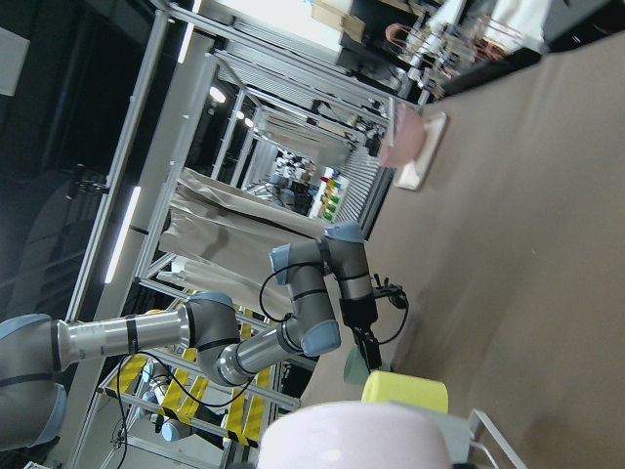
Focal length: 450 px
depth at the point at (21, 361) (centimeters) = 91.1
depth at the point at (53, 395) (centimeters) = 92.4
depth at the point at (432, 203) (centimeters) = 109.0
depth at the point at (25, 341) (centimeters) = 93.5
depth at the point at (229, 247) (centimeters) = 220.9
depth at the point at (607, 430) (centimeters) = 38.8
